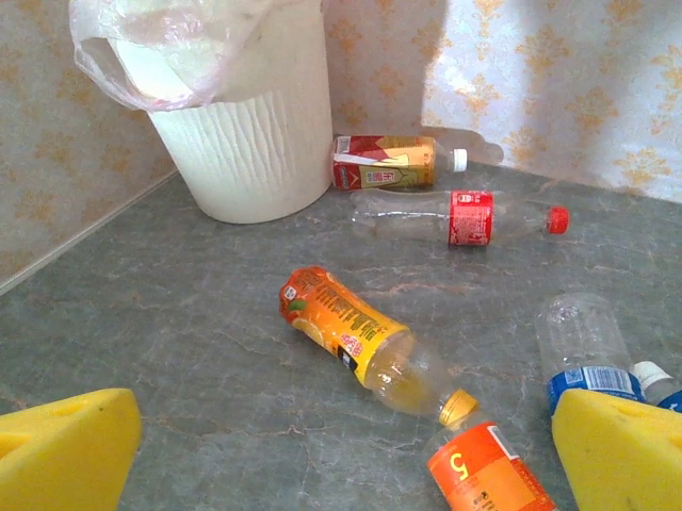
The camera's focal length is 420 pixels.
Going straight from point (227,116) to the thin liner near (160,54) covers nine centimetres.
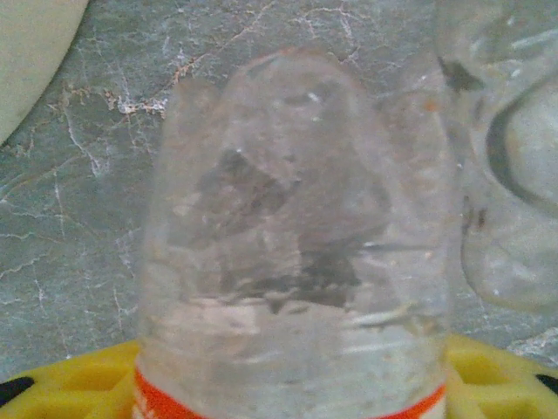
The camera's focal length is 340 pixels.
Going straight from point (305,179) to point (505,84) covers six centimetres.
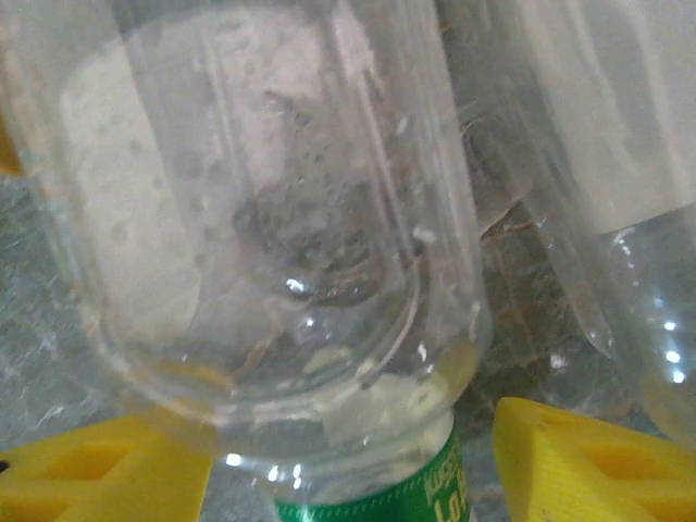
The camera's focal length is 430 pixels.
Going straight from point (570,477) to point (485,358) covers four centimetres.
